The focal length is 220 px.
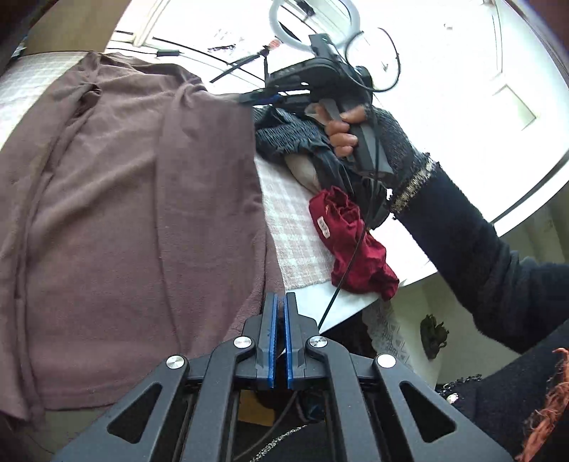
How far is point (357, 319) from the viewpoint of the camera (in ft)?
2.859

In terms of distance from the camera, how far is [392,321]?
0.755 metres

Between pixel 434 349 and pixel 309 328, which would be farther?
pixel 434 349

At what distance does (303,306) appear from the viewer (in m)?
0.262

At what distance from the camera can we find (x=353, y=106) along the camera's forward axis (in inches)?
8.07

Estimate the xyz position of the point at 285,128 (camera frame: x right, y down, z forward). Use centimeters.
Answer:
(0.5, -21.6, 37.9)

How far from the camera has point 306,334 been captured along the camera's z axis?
0.085 m

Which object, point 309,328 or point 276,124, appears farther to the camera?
point 276,124

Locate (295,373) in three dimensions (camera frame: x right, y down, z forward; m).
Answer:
(0.004, 0.045, 0.064)

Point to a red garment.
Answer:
(352,245)

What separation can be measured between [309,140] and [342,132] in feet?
0.565

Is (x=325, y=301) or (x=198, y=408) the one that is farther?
(x=325, y=301)

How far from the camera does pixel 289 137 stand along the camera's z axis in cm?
37.3

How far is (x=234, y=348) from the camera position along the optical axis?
72mm

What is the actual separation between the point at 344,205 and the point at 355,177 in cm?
9.0

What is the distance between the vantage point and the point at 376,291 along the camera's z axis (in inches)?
15.02

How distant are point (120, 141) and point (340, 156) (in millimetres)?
239

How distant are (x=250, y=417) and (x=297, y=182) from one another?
2.291 feet
